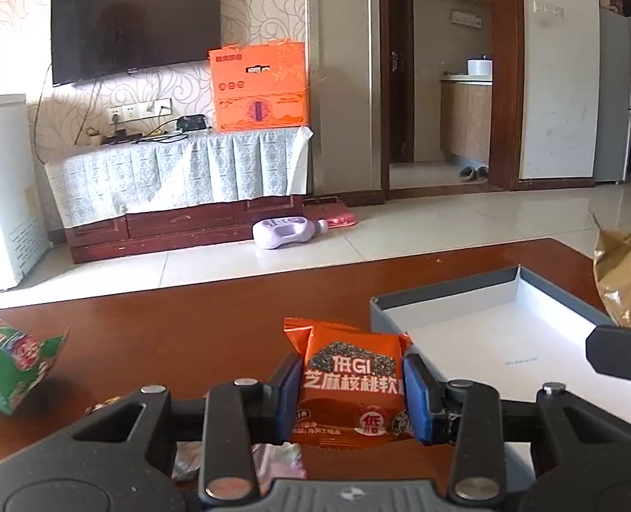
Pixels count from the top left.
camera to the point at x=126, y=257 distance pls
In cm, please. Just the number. 188.8
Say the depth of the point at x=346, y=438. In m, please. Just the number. 0.128
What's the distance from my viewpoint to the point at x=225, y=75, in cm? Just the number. 168.5
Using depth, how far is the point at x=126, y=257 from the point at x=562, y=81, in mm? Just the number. 3014
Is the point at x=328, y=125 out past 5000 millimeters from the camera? No.
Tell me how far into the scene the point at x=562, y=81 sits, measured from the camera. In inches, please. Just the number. 96.5
